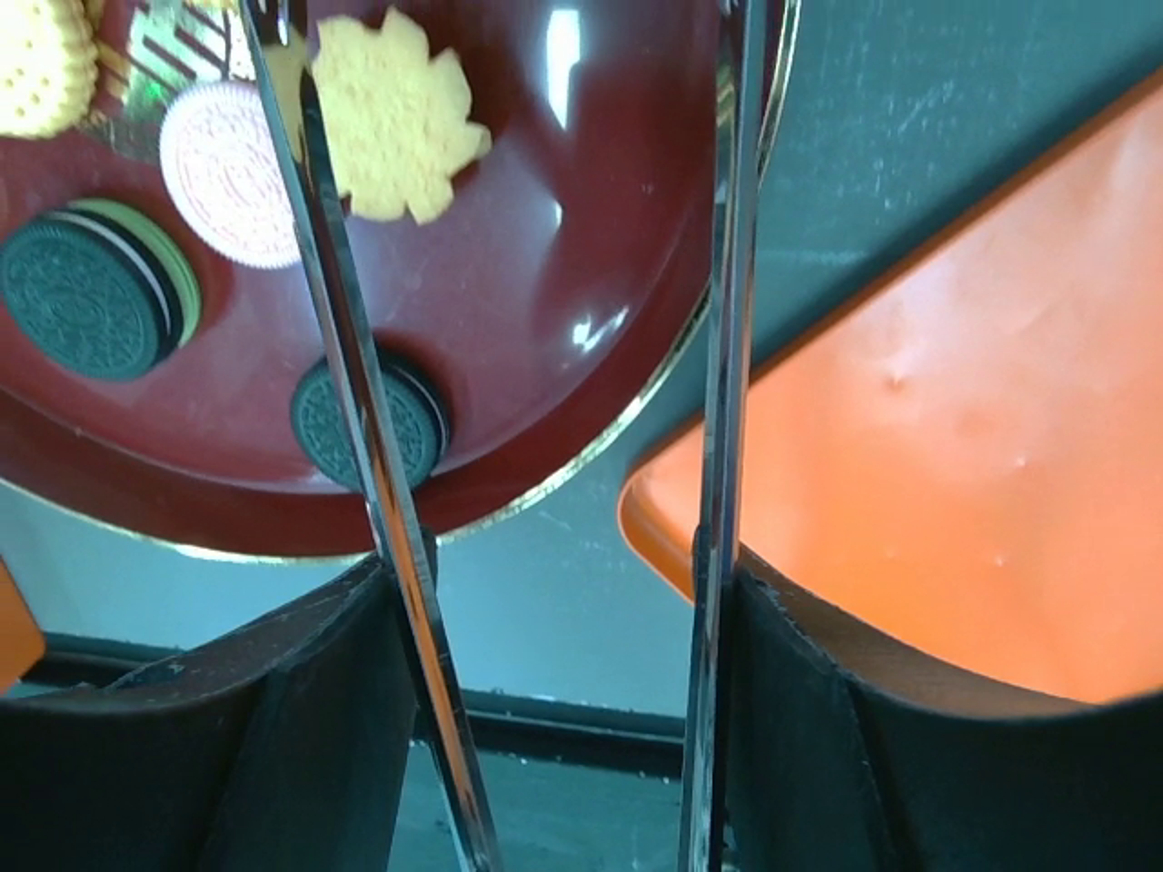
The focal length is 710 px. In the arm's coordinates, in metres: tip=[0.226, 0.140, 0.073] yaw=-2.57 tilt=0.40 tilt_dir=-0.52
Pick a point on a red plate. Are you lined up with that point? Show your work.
Red plate: pixel (547, 298)
Going straight down, the gripper lands at: (591, 452)
Offset right in the picture ≈ -0.016 m
Offset up in the picture ≈ 0.033 m
Picture right, in the arm's axes = (cos(yaw), sin(yaw)) = (cos(-2.57), sin(-2.57)) = (-0.841, -0.541)
Picture up, in the arm's axes = (-sin(yaw), cos(yaw)) = (0.541, -0.841)
Move = offset right · picture right + offset up · picture up = -0.016 · (-0.841, -0.541) + 0.033 · (0.541, -0.841) = (0.031, -0.019) m
Target = tip + move = (0.226, 0.140) + (0.031, -0.019) = (0.257, 0.121) m
Distance to move = √(0.031² + (-0.019)²) = 0.036 m
Lined up (within 0.02 m)? 0.036 ≥ 0.02, so no
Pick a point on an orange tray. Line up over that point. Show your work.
Orange tray: pixel (954, 464)
Going straight down, the gripper lands at: (591, 452)
Offset right in the picture ≈ 0.096 m
Offset up in the picture ≈ -0.007 m
Picture right, in the arm's axes = (cos(yaw), sin(yaw)) = (cos(-2.57), sin(-2.57)) = (-0.841, -0.541)
Picture up, in the arm's axes = (-sin(yaw), cos(yaw)) = (0.541, -0.841)
Move = offset right · picture right + offset up · picture up = 0.096 · (-0.841, -0.541) + (-0.007) · (0.541, -0.841) = (-0.085, -0.046) m
Target = tip + move = (0.226, 0.140) + (-0.085, -0.046) = (0.141, 0.094) m
Distance to move = √((-0.085)² + (-0.046)²) = 0.097 m
Lined up before moving (within 0.02 m)? 0.097 ≥ 0.02, so no
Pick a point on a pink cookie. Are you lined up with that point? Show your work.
Pink cookie: pixel (220, 168)
Going straight down, the gripper lands at: (591, 452)
Offset right in the picture ≈ -0.097 m
Offset up in the picture ≈ 0.062 m
Picture right, in the arm's axes = (cos(yaw), sin(yaw)) = (cos(-2.57), sin(-2.57)) = (-0.841, -0.541)
Picture up, in the arm's axes = (-sin(yaw), cos(yaw)) = (0.541, -0.841)
Move = offset right · picture right + offset up · picture up = -0.097 · (-0.841, -0.541) + 0.062 · (0.541, -0.841) = (0.115, 0.000) m
Target = tip + move = (0.226, 0.140) + (0.115, 0.000) = (0.341, 0.140) m
Distance to move = √(0.115² + 0.000²) = 0.115 m
Lined up (within 0.02 m)? 0.115 ≥ 0.02, so no
